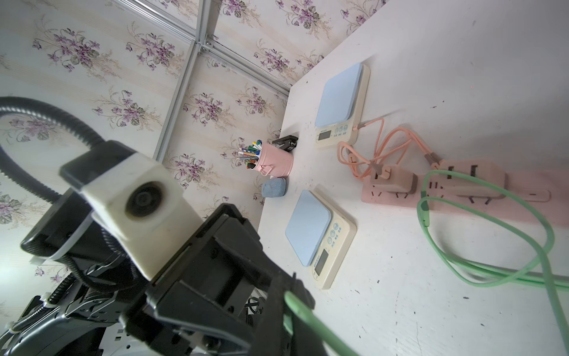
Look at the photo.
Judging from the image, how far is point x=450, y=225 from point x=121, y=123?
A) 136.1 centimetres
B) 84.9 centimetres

B

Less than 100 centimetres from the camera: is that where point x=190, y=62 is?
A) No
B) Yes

B

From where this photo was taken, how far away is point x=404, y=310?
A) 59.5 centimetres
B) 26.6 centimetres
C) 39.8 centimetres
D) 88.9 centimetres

B

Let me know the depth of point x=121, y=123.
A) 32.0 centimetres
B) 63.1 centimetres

B

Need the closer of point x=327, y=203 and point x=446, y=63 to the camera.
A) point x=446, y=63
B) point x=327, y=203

A

